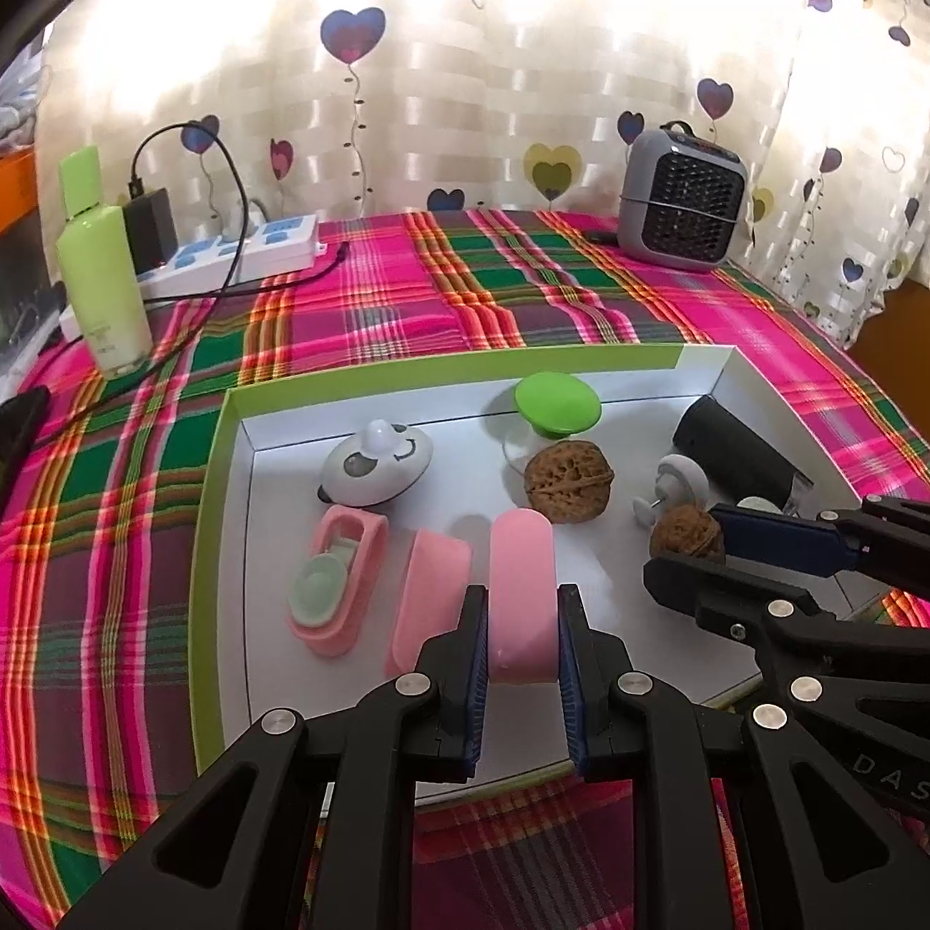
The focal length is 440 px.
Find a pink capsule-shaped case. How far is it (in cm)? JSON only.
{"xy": [521, 572], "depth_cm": 11.2}
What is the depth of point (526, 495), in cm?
15.6
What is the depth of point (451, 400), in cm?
17.7
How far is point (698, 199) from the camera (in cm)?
30.1
